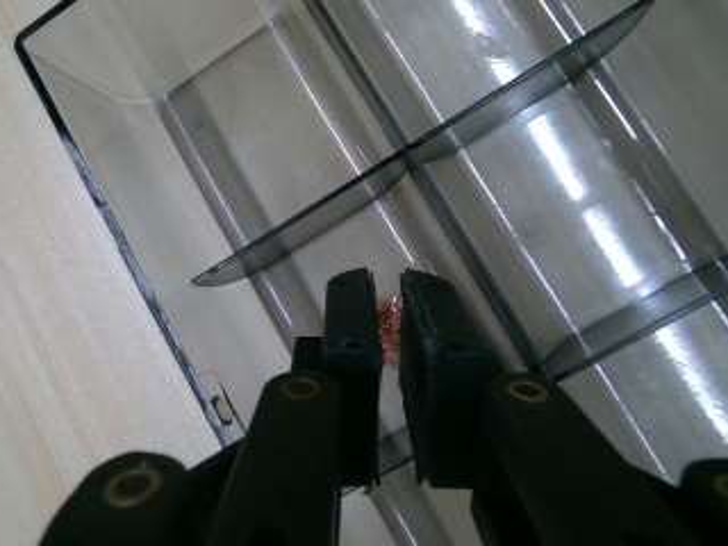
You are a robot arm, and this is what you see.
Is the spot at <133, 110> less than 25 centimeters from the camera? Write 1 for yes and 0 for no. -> 1
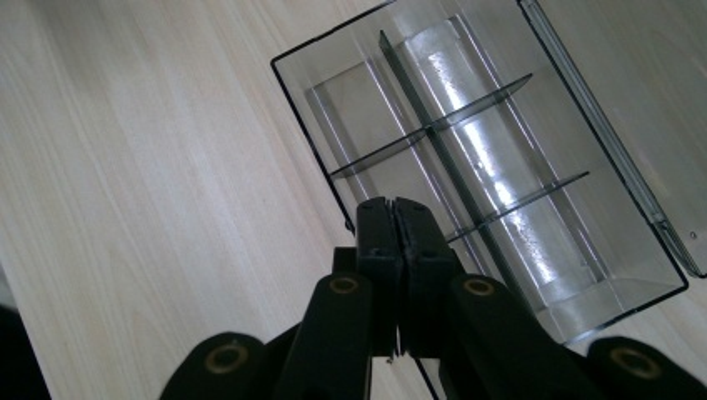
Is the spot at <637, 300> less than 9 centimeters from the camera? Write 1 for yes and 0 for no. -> 0
